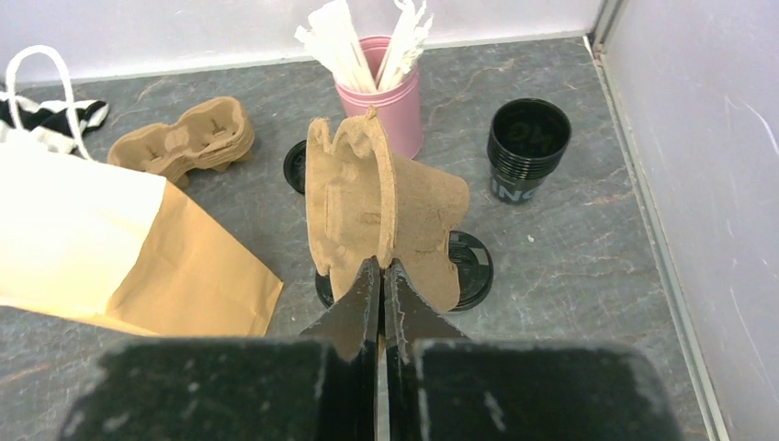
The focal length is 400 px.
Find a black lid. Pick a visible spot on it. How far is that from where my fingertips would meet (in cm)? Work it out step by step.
Where the fingertips would meet: at (383, 266), depth: about 15.0 cm
Black lid: at (296, 155), depth: about 60.7 cm
Forward = object depth - fingertip depth = 60.7 - 15.0 = 45.7 cm
Right of the fingertips: about -13.8 cm
Down from the fingertips: about -11.8 cm
Straight-line distance = sqrt(forward^2 + right^2 + down^2) = sqrt(45.7^2 + (-13.8)^2 + (-11.8)^2) = 49.2 cm
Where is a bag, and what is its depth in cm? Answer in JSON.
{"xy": [122, 262], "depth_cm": 28.2}
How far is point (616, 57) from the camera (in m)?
0.65
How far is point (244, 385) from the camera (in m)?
0.03
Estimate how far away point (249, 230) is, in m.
0.59
